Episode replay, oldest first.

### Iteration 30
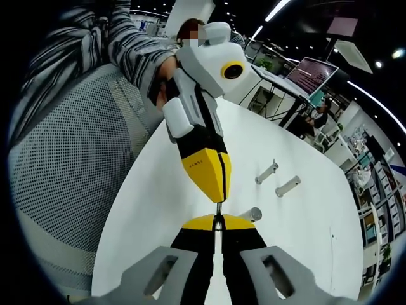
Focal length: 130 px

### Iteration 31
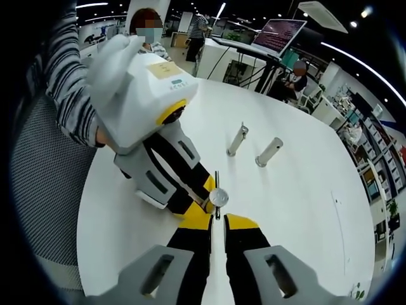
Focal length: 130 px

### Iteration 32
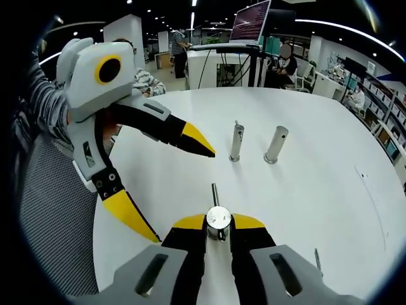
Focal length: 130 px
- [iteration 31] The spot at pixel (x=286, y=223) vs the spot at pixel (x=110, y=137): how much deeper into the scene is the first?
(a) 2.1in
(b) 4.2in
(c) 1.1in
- b
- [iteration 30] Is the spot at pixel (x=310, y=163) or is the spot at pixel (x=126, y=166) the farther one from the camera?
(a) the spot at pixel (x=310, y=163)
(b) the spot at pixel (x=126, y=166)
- a
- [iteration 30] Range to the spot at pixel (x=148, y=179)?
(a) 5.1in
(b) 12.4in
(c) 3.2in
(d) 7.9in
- d
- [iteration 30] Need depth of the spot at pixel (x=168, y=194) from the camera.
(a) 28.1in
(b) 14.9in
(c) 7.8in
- c
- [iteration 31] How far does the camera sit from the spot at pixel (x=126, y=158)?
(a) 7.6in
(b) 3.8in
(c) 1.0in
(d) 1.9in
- b
